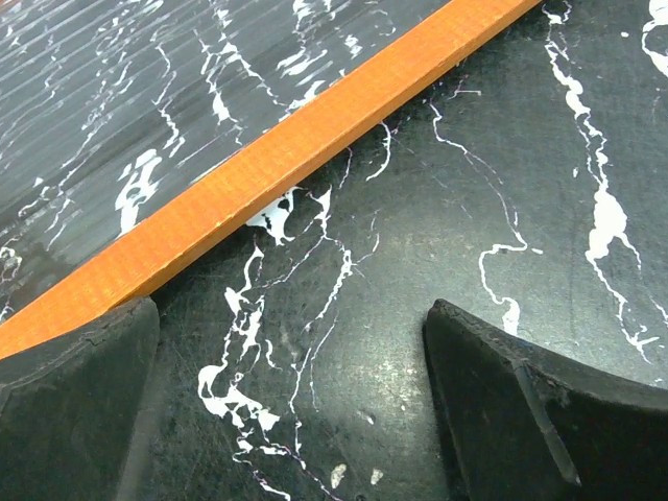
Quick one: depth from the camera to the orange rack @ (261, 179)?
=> 5.9 inches.
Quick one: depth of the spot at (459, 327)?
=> 4.9 inches.
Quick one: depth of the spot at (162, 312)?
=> 6.3 inches.
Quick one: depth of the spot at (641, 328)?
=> 6.0 inches.
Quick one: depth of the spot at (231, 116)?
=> 7.5 inches.
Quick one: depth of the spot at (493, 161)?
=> 7.0 inches.
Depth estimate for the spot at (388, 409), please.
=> 5.7 inches.
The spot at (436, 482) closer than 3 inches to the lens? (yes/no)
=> No.
